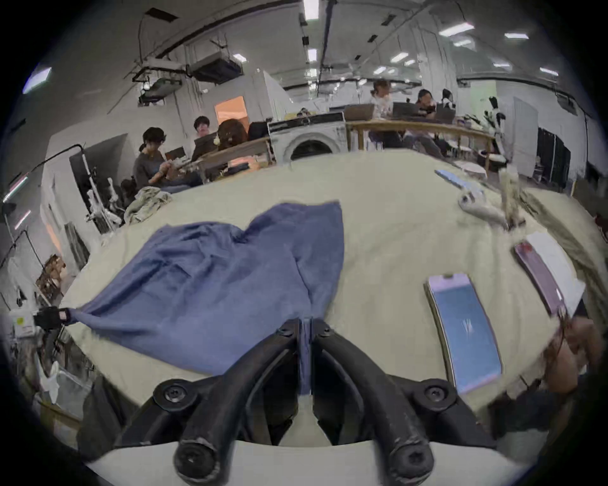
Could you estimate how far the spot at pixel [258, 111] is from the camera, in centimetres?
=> Looks like 461.5 centimetres.
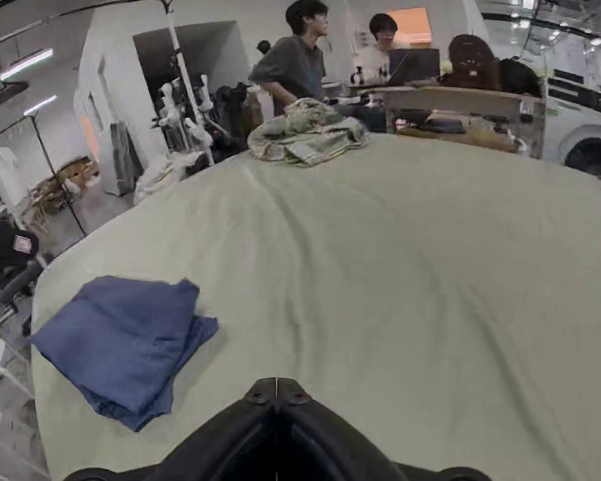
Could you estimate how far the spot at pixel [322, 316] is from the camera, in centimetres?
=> Looks like 24.9 centimetres.
